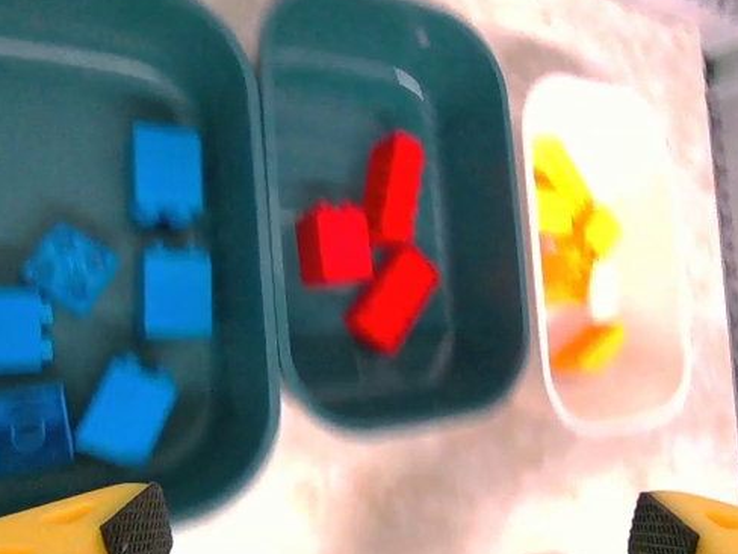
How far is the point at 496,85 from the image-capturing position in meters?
0.379

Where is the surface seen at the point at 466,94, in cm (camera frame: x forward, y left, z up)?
(39.7, -6.5, 12.1)

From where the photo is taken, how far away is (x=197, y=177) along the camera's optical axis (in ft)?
1.002

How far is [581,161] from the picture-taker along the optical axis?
0.499m

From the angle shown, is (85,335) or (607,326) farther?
(607,326)

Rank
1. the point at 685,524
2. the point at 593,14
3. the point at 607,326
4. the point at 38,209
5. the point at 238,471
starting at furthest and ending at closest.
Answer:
the point at 593,14
the point at 607,326
the point at 38,209
the point at 238,471
the point at 685,524

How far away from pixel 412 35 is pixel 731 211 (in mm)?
508

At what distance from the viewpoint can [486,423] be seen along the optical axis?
42.1 centimetres

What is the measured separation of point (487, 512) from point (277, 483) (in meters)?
0.162

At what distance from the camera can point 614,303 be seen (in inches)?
19.65

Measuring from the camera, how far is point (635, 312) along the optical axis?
484mm

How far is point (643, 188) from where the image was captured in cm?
48.3

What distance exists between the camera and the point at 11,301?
0.257 m

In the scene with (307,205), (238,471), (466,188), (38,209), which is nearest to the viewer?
(238,471)

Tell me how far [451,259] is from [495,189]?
0.059 m

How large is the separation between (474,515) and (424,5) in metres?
0.333

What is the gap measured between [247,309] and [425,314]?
148 mm

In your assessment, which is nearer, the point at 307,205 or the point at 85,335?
the point at 85,335

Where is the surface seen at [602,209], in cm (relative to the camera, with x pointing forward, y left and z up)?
(46.4, -18.5, 5.3)

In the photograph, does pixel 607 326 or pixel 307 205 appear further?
pixel 607 326

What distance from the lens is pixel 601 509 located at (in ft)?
1.544

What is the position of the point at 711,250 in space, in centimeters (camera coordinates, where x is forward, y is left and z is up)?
(60.0, -35.5, 2.8)

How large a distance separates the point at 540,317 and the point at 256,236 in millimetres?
188
